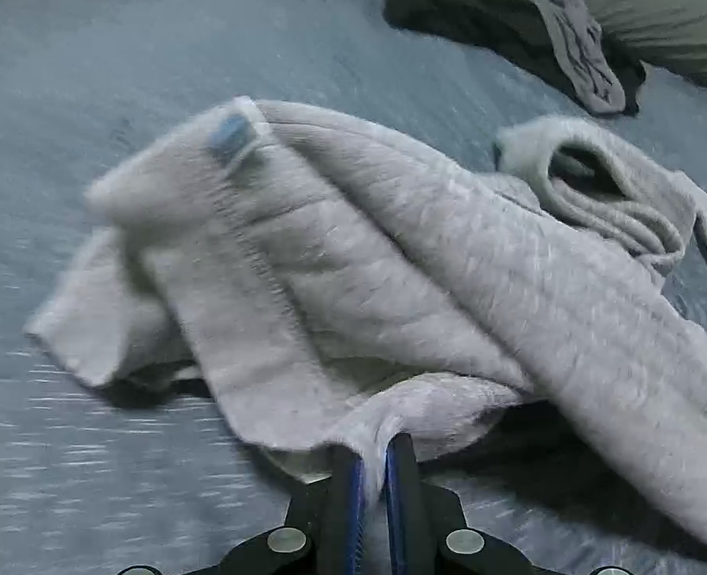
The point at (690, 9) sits 711 millimetres from the camera.
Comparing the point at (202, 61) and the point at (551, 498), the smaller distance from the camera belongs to the point at (551, 498).
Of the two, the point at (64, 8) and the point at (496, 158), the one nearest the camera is the point at (496, 158).
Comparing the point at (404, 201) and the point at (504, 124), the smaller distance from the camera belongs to the point at (404, 201).
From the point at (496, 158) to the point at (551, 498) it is 300 millimetres.
